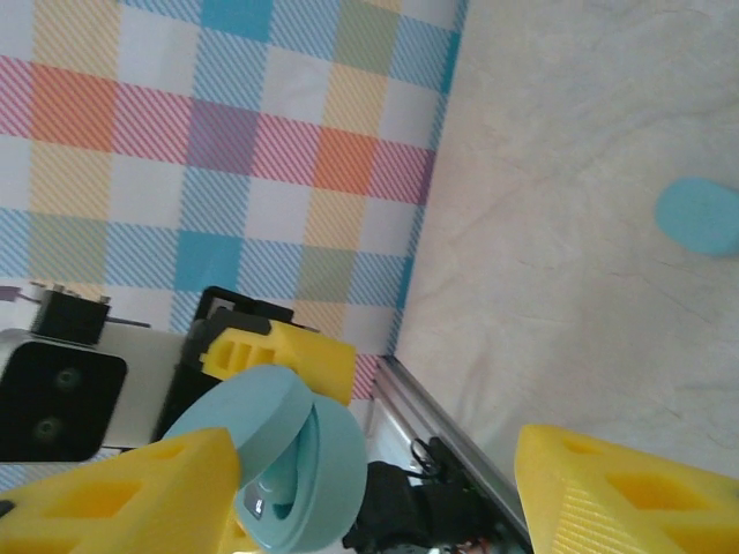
Tell me the distance between the surface at column 236, row 379 and the surface at column 265, row 398.
Answer:
2.4 cm.
Tell me the distance between the surface at column 304, row 70 and the surface at column 687, row 207.
Answer:
50.5 cm.
Tell me the distance between the surface at column 473, row 398 and the surface at column 372, row 194.
Answer:
34.3 cm.
